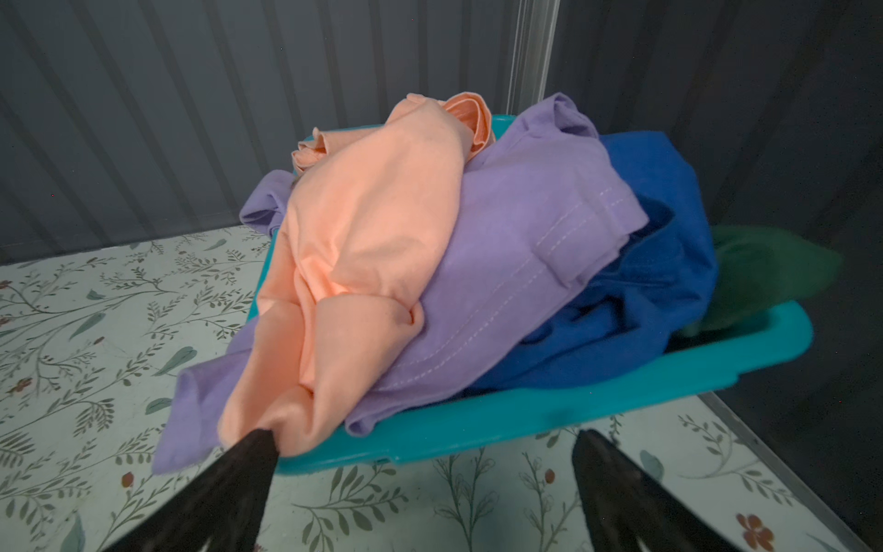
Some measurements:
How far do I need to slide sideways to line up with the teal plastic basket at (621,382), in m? right: 0.077m
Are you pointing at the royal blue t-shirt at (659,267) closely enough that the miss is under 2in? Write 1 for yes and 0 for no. 0
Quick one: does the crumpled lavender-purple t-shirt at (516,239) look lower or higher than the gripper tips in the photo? higher
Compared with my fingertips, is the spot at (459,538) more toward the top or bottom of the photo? bottom
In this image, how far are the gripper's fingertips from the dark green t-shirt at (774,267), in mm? about 185mm
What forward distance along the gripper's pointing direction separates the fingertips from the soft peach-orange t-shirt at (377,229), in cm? about 7.0cm
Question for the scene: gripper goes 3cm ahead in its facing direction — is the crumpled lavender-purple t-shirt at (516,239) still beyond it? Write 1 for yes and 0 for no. 1
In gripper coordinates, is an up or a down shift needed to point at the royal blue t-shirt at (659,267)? up
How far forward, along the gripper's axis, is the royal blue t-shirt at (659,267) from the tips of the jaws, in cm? about 6.4cm
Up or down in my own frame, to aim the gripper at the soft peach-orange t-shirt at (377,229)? up
